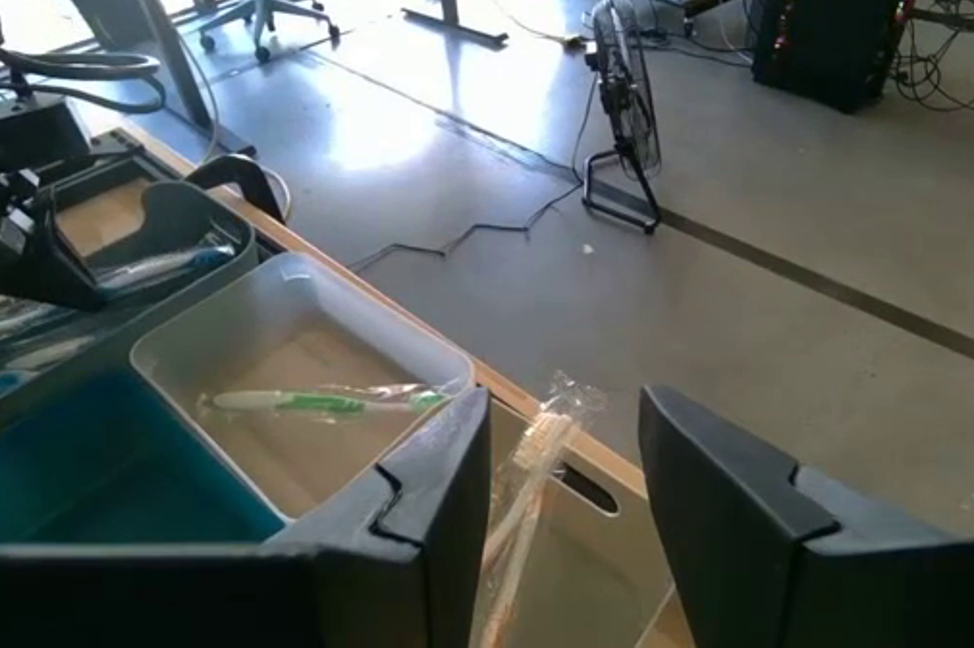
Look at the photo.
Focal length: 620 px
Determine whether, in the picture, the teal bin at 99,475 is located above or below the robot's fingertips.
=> below
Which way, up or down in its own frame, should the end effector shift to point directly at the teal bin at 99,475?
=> down
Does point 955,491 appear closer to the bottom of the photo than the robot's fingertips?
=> yes
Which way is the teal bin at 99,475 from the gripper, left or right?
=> left
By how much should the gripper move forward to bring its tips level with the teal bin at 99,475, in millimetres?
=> 223
